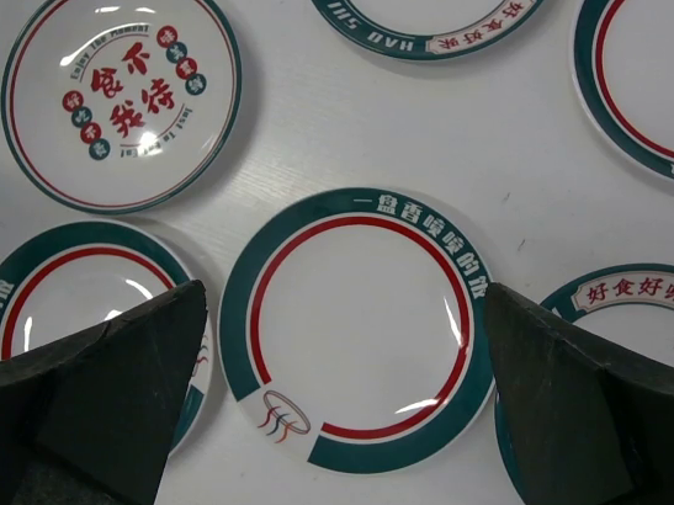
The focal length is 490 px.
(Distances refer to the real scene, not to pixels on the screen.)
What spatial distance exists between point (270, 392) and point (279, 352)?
0.093ft

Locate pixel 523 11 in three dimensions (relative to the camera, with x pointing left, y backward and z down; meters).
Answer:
(-0.133, -0.333, -0.173)

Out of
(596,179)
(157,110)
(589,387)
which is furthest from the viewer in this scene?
(157,110)

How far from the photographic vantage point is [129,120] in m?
0.394

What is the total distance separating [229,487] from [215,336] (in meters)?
0.112

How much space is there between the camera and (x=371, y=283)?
1.154 feet

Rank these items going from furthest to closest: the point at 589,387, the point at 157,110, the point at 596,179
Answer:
the point at 157,110 > the point at 596,179 > the point at 589,387

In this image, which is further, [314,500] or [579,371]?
[314,500]

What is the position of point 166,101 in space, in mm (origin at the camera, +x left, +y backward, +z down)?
(137, -390, -122)

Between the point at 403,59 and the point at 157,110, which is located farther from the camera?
the point at 157,110

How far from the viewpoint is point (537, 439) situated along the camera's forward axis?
0.336 ft

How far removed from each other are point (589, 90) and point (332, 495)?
1.123 ft

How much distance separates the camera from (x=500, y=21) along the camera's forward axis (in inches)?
13.31

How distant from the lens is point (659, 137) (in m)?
0.326

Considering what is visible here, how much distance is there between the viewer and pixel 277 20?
380 mm

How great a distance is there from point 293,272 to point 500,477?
0.204 meters

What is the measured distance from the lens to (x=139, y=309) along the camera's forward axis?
0.120 metres

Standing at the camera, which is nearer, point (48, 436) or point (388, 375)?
point (48, 436)

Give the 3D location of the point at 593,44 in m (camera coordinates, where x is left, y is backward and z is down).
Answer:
(-0.185, -0.332, -0.149)

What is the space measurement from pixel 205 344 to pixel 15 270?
0.165 meters

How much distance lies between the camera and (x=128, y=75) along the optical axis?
39.7 cm

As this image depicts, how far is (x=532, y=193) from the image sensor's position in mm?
342

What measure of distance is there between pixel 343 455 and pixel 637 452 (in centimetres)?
29.8
